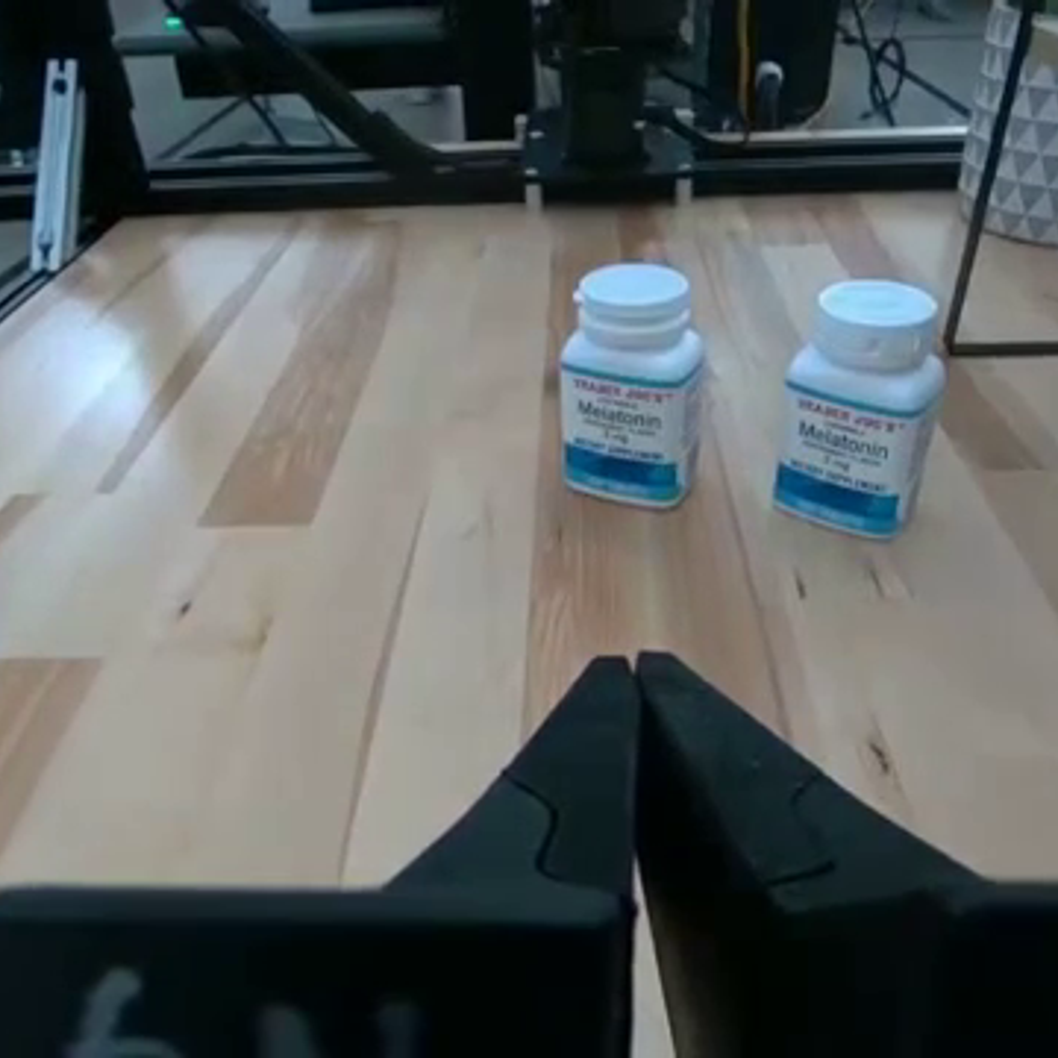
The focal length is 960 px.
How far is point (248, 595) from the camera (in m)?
0.338
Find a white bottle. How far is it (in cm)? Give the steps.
Pixel: (868, 368)
Opposite edges: (830, 524), (889, 284)
Span in pixels = √((889 − 830)² + (524 − 284)²) = 247 px
True span ≈ 8.7 cm
Depth = focal length × true span ÷ span in pixels = 960 × 8.7 ÷ 247 = 33.8 cm
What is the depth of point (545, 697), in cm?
29.4
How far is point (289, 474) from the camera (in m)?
0.401
